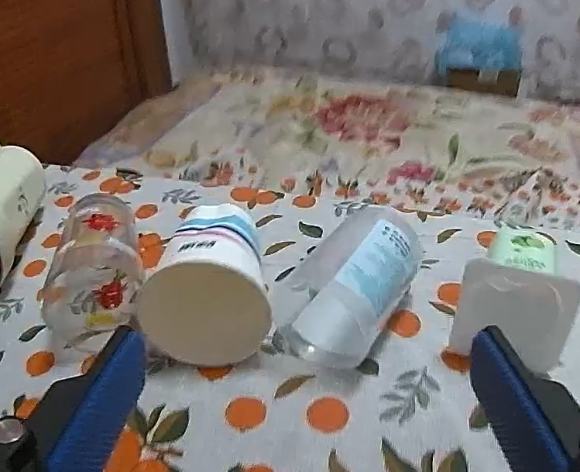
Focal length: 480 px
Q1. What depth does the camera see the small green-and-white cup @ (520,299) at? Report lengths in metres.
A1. 0.218

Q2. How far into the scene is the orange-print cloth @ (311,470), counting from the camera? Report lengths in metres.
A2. 0.203

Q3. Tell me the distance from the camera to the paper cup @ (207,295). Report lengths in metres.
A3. 0.235

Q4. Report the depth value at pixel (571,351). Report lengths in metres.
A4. 0.237

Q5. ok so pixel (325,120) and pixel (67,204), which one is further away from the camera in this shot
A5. pixel (325,120)

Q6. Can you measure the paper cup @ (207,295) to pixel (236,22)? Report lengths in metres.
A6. 2.184

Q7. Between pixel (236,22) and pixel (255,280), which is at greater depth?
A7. pixel (236,22)

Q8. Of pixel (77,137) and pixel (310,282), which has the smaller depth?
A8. pixel (310,282)

